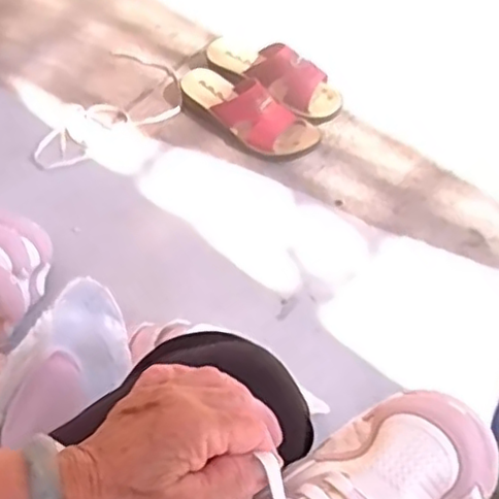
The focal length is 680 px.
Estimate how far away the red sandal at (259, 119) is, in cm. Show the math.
Edges: (189, 70), (305, 154)
Actual size ≈ 20.7 cm
Apparent size = √((305 - 189)² + (154 - 70)²) = 143 px
Depth = focal length × actual size / apparent size = 680 × 20.7 / 143 = 98.4 cm
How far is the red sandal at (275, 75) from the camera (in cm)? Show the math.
Edges: (210, 42), (342, 107)
Actual size ≈ 22.3 cm
Apparent size = √((342 - 210)² + (107 - 42)²) = 147 px
Depth = focal length × actual size / apparent size = 680 × 22.3 / 147 = 103.2 cm
